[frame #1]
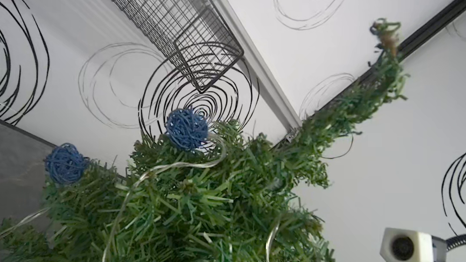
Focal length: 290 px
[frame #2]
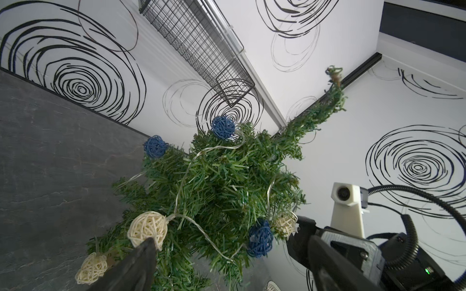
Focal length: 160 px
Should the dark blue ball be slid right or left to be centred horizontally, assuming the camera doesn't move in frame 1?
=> Right.
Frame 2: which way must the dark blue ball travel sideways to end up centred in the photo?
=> Right.
